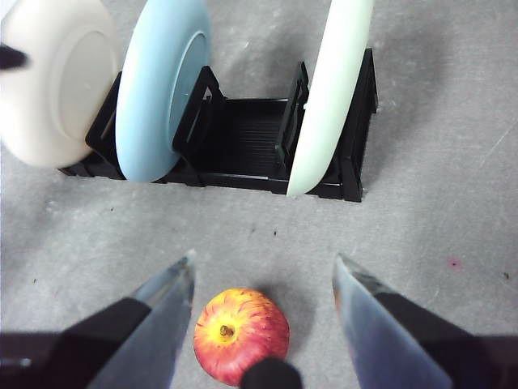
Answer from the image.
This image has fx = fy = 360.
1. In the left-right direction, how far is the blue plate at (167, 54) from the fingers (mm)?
Just about 76 mm to the left.
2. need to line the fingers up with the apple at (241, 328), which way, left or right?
Left, judging by the image.
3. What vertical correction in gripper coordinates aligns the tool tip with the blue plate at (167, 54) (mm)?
Move 70 mm up.
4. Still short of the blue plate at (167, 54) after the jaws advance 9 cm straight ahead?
Yep
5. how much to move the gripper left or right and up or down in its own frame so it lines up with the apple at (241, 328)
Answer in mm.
You'd move 17 mm to the left and 116 mm down.
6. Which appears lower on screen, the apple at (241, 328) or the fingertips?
The apple at (241, 328) is lower in the camera image.
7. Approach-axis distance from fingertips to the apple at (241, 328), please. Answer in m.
Still 0.097 m.
